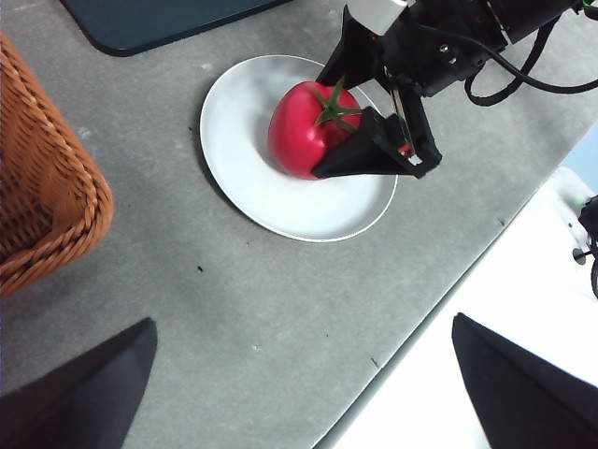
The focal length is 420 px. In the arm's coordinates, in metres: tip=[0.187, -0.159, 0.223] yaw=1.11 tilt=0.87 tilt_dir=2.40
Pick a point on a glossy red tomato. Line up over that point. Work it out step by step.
Glossy red tomato: pixel (297, 131)
Spot straight below the gripper: (218, 393)
Error right in the image ≈ 0.037 m
Error up in the image ≈ 0.187 m
Image right, in the arm's axes = (cos(yaw), sin(yaw)) = (cos(1.11), sin(1.11)) = (0.445, 0.896)
Image up, in the arm's axes = (-sin(yaw), cos(yaw)) = (-0.896, 0.445)
Move = error right * image right + error up * image up = 0.037 * (0.445, 0.896) + 0.187 * (-0.896, 0.445) = (-0.151, 0.116) m
Target = tip + move = (0.187, -0.159) + (-0.151, 0.116) = (0.036, -0.043) m
Length of the move = sqrt((-0.151)^2 + 0.116^2) = 0.190 m
Lined up to begin with (within 0.02 m)? 0.190 >= 0.02, so no
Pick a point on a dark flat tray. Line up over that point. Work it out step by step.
Dark flat tray: pixel (160, 19)
Spot straight below the gripper: (218, 393)
Error right in the image ≈ -0.083 m
Error up in the image ≈ 0.311 m
Image right, in the arm's axes = (cos(yaw), sin(yaw)) = (cos(1.11), sin(1.11)) = (0.445, 0.896)
Image up, in the arm's axes = (-sin(yaw), cos(yaw)) = (-0.896, 0.445)
Move = error right * image right + error up * image up = -0.083 * (0.445, 0.896) + 0.311 * (-0.896, 0.445) = (-0.316, 0.064) m
Target = tip + move = (0.187, -0.159) + (-0.316, 0.064) = (-0.129, -0.095) m
Length of the move = sqrt((-0.316)^2 + 0.064^2) = 0.322 m
Lined up to begin with (within 0.02 m)? 0.322 >= 0.02, so no
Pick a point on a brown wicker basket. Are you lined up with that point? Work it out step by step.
Brown wicker basket: pixel (37, 187)
Spot straight below the gripper: (218, 393)
Error right in the image ≈ -0.133 m
Error up in the image ≈ 0.122 m
Image right, in the arm's axes = (cos(yaw), sin(yaw)) = (cos(1.11), sin(1.11)) = (0.445, 0.896)
Image up, in the arm's axes = (-sin(yaw), cos(yaw)) = (-0.896, 0.445)
Move = error right * image right + error up * image up = -0.133 * (0.445, 0.896) + 0.122 * (-0.896, 0.445) = (-0.168, -0.065) m
Target = tip + move = (0.187, -0.159) + (-0.168, -0.065) = (0.019, -0.224) m
Length of the move = sqrt((-0.168)^2 + (-0.065)^2) = 0.180 m
Lined up (within 0.02 m)? 0.180 >= 0.02, so no
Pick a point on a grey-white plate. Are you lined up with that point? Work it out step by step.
Grey-white plate: pixel (234, 151)
Spot straight below the gripper: (218, 393)
Error right in the image ≈ -0.005 m (as if seen from straight overhead; perspective puts the point's pixel right of the landing spot)
Error up in the image ≈ 0.193 m
Image right, in the arm's axes = (cos(yaw), sin(yaw)) = (cos(1.11), sin(1.11)) = (0.445, 0.896)
Image up, in the arm's axes = (-sin(yaw), cos(yaw)) = (-0.896, 0.445)
Move = error right * image right + error up * image up = -0.005 * (0.445, 0.896) + 0.193 * (-0.896, 0.445) = (-0.175, 0.081) m
Target = tip + move = (0.187, -0.159) + (-0.175, 0.081) = (0.012, -0.078) m
Length of the move = sqrt((-0.175)^2 + 0.081^2) = 0.193 m
Lined up (within 0.02 m)? 0.193 >= 0.02, so no
